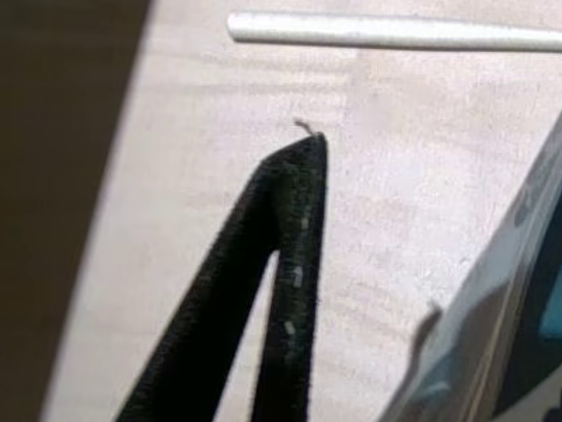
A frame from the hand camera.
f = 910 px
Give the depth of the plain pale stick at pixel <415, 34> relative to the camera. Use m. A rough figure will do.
0.30 metres.
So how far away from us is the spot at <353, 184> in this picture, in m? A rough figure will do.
0.30 metres.
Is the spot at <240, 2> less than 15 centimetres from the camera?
Nope.
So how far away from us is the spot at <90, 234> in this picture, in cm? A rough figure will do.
32 centimetres.
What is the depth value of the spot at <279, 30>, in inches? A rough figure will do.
12 inches.
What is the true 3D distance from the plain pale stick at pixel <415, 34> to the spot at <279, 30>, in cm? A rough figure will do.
5 centimetres.
